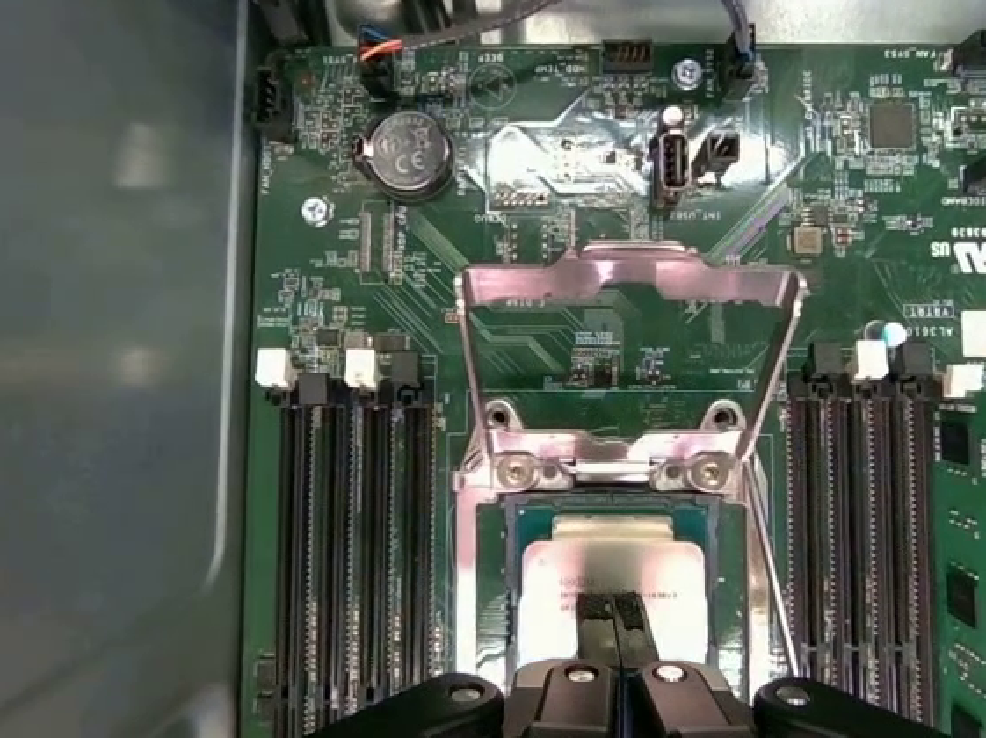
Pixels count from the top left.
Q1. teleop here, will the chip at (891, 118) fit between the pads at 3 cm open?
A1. Yes.

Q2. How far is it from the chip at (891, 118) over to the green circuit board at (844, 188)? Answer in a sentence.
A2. My estimate is 2.2 cm.

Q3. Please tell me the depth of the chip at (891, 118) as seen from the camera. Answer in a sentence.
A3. Its depth is about 17.7 cm.

